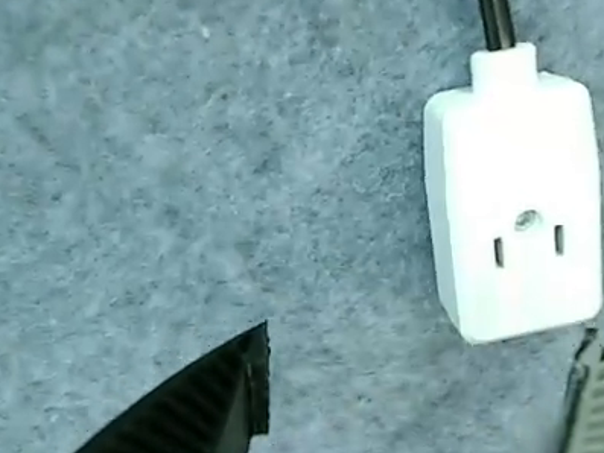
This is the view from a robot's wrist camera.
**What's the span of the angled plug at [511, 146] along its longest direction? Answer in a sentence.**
In the real world, the longest dimension of the angled plug at [511, 146] is about 5.8 cm.

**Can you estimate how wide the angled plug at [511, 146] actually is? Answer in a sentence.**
The breadth of the angled plug at [511, 146] is about 3.2 cm.

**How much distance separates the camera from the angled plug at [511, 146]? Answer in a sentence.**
The distance between the lens and the angled plug at [511, 146] is 12.6 cm.

